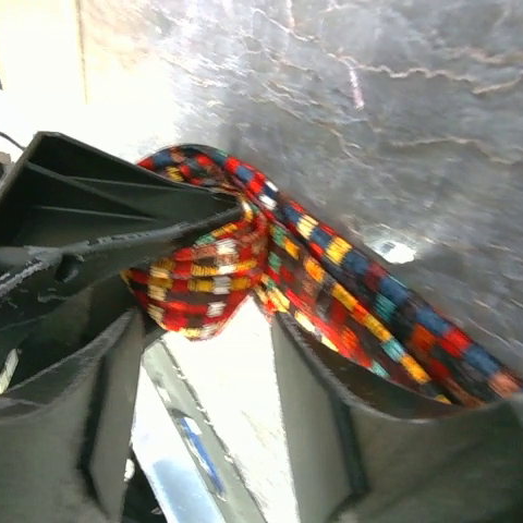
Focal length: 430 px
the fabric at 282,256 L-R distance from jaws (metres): right by 0.028
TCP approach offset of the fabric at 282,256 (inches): 1.0
